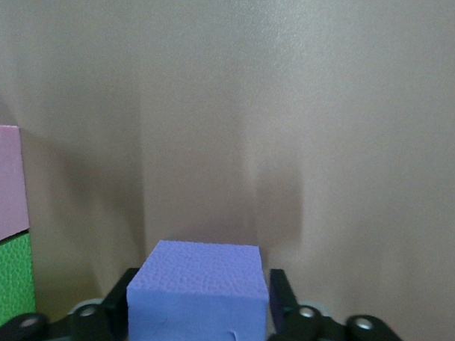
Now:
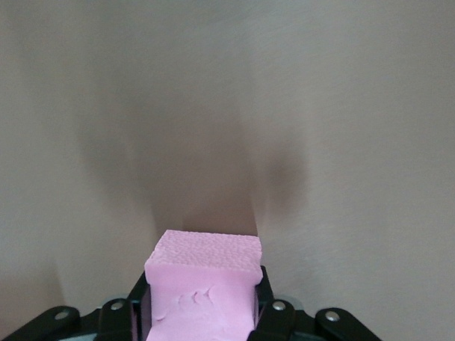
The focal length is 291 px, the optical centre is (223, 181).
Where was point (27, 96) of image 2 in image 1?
out of view
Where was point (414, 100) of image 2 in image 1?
out of view
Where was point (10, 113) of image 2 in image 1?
out of view
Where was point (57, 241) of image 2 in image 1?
[152, 27]
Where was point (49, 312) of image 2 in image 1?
on the gripper
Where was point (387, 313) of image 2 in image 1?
out of view
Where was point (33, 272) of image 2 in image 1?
[108, 69]
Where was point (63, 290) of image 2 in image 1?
[145, 98]
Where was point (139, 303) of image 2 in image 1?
on the gripper
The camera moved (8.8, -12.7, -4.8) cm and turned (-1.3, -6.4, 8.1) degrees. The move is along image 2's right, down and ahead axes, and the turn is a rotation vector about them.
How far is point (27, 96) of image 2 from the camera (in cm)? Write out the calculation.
Match in image 1: out of view, so can't triangulate
Estimated depth ≈ 19.3 cm
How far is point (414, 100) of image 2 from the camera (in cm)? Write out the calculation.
Match in image 1: out of view, so can't triangulate
Estimated depth ≈ 16.6 cm
